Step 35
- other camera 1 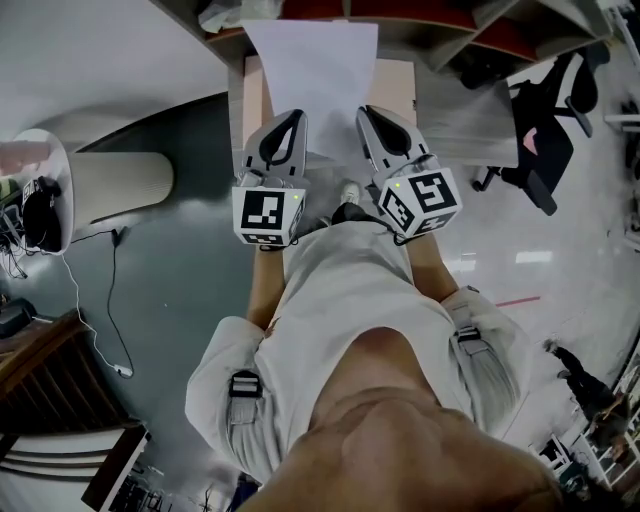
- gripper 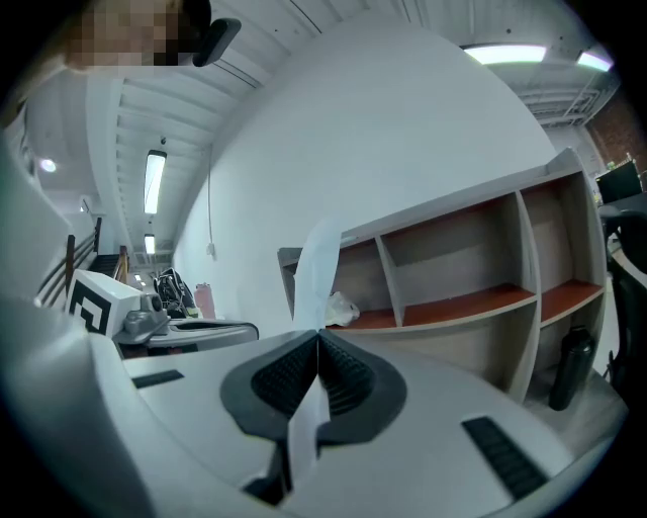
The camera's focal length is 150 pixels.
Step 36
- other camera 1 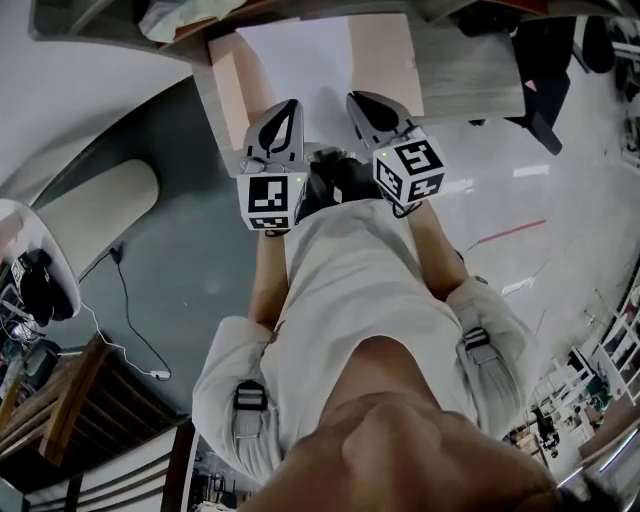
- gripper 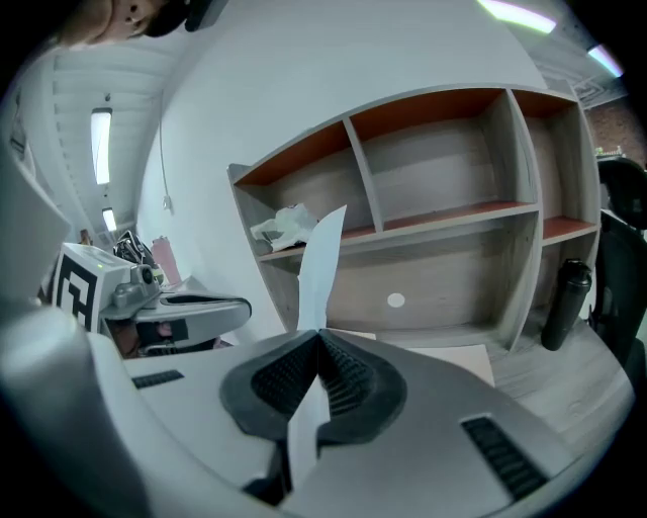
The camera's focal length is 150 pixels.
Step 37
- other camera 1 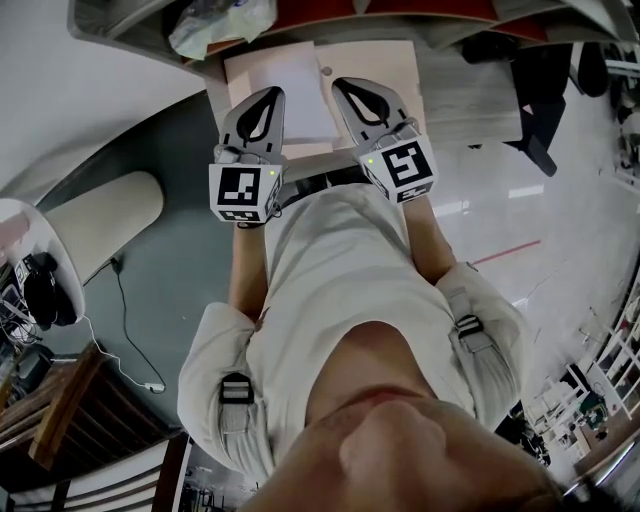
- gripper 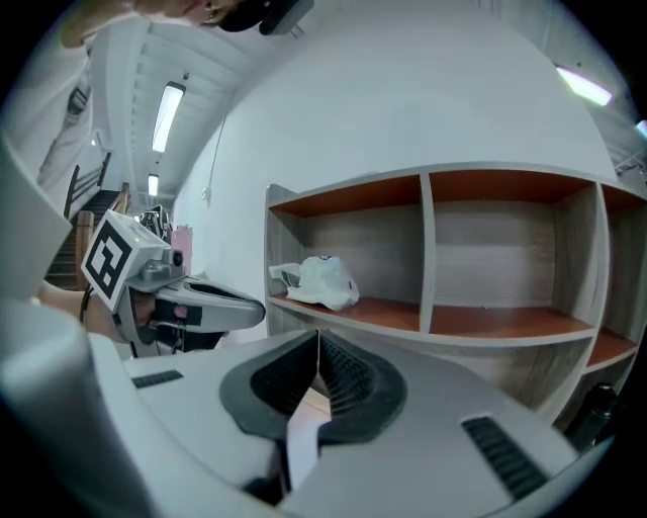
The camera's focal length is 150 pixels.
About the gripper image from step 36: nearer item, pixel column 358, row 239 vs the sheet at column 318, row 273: sheet at column 318, row 273
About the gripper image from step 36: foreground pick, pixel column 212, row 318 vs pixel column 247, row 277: pixel column 212, row 318
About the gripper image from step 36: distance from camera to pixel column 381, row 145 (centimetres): 29.6
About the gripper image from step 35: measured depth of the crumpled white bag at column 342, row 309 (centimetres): 39.4
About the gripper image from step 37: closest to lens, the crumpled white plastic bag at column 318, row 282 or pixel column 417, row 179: pixel column 417, row 179
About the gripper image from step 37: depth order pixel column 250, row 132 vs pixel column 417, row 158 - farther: pixel column 250, row 132
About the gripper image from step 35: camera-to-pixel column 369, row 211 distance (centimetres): 45.6
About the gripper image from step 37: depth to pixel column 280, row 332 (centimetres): 35.9
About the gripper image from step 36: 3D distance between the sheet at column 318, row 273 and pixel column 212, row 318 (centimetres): 10.3
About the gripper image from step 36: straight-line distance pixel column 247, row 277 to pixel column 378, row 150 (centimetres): 69.9
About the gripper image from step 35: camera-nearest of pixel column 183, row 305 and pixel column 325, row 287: pixel column 325, row 287
